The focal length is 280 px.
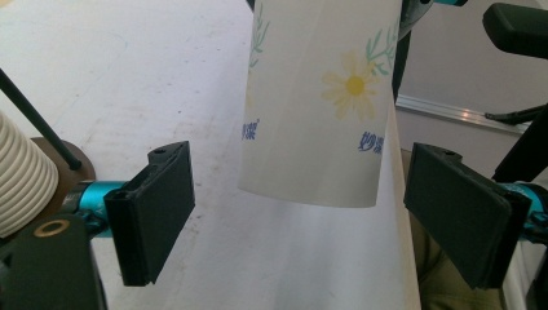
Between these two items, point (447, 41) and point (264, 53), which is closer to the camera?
point (264, 53)

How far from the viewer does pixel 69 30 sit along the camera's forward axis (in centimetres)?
35.0

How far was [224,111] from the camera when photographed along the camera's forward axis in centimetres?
27.0

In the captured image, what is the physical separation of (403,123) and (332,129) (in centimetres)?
104.0

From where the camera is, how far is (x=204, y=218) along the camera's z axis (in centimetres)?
20.0

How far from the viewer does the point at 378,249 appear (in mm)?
192

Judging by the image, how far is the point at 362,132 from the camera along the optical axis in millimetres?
101

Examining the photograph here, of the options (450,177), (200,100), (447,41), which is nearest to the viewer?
(450,177)

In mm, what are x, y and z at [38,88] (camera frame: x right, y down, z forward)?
(-236, -66, 279)

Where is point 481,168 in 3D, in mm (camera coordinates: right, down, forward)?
(683, 49, 910)

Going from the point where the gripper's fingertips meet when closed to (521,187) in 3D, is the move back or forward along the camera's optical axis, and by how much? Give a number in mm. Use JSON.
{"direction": "back", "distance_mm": 37}

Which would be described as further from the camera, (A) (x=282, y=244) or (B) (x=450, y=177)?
(A) (x=282, y=244)

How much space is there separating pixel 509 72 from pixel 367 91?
1339mm

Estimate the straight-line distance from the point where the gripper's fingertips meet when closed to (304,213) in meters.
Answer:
0.102

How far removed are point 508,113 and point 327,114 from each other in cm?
130.4

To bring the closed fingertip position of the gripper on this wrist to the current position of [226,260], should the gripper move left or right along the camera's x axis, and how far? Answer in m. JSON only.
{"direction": "left", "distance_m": 0.041}

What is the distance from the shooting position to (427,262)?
0.293 meters

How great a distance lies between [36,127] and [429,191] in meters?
0.214

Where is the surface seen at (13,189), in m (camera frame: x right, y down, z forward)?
(-0.155, 0.021, 0.166)

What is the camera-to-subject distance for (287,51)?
10.0 centimetres

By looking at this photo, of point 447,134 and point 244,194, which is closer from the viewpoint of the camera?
point 244,194

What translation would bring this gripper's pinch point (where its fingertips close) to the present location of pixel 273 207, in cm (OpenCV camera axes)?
(-1.0, 3.3, 9.6)

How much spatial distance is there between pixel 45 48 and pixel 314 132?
1.232ft

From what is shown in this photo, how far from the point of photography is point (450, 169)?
0.074 m

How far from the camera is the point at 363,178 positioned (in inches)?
4.05

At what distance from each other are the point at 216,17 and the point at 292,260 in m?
0.341

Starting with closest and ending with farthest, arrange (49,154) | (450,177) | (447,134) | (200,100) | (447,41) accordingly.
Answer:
(450,177) < (49,154) < (200,100) < (447,134) < (447,41)
